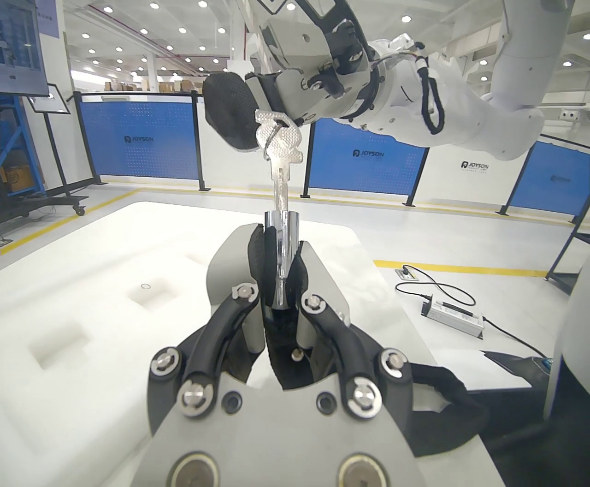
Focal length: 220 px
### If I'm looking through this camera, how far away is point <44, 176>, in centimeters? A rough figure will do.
Depth: 229 cm.

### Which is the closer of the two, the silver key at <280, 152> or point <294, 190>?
The silver key at <280, 152>, I think.

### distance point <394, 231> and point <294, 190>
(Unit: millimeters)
About 1437 mm, straight-line.

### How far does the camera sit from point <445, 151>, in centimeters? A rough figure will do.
Point <445, 151> sits about 270 cm away.

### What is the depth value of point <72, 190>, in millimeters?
It's roughly 2670 mm from the lens.

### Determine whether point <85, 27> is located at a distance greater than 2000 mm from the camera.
yes

